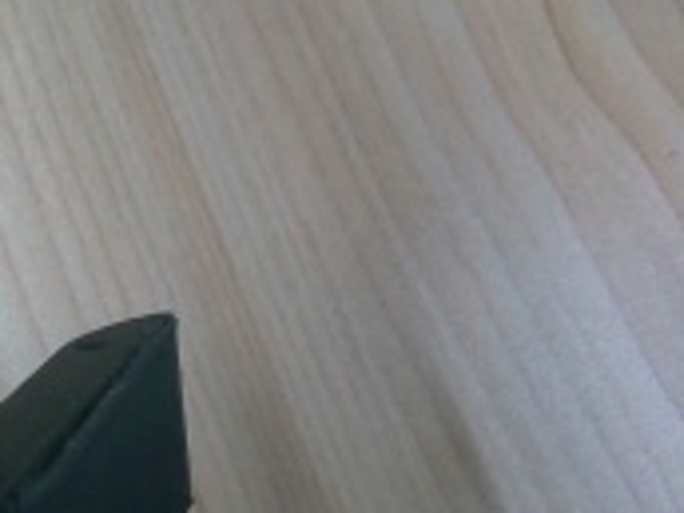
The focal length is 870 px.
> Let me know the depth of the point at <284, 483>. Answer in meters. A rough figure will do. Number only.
0.13
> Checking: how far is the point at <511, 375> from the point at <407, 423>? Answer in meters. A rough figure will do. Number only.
0.02
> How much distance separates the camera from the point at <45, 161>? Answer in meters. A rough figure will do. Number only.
0.14
